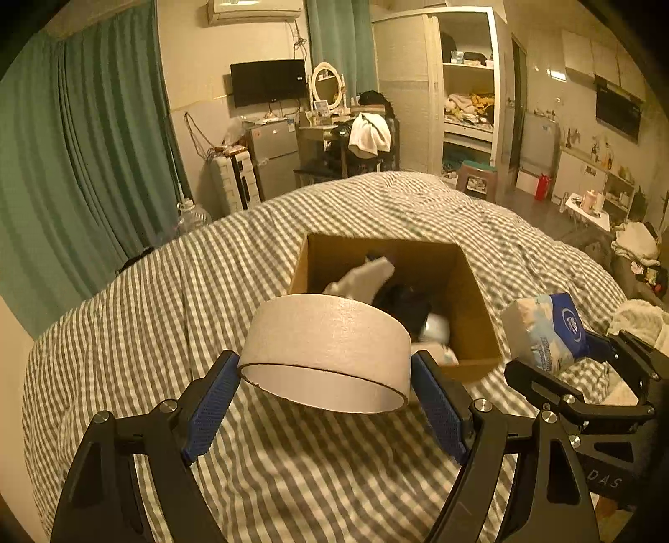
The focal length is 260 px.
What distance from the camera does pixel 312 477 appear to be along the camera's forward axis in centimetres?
19.9

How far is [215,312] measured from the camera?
1.355 feet

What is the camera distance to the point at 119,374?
0.306 meters

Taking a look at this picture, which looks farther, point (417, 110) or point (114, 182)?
point (417, 110)

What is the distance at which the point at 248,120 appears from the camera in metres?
1.792

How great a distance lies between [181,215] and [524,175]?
12.347 feet

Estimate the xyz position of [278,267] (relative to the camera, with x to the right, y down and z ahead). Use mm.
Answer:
(-82, -33, 456)

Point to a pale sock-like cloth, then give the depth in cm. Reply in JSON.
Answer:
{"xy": [364, 278], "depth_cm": 30.9}

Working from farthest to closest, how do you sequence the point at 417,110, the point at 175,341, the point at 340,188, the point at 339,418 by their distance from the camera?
the point at 417,110 → the point at 340,188 → the point at 175,341 → the point at 339,418

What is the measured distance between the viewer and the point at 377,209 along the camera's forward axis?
62.3cm

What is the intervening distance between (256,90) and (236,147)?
65.5 cm

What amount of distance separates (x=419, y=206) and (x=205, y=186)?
201.9cm

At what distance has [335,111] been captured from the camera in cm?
214.8

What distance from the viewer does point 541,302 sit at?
0.120 meters

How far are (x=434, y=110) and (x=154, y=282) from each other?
2.795 m

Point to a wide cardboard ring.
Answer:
(326, 347)

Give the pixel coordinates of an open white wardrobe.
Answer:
[464, 84]

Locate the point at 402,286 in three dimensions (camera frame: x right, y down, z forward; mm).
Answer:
(107, 1, 341)

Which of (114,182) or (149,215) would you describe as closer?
(114,182)

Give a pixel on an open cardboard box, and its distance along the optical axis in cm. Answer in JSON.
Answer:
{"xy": [473, 318], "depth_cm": 27.0}

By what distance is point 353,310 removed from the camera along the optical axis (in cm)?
9.6
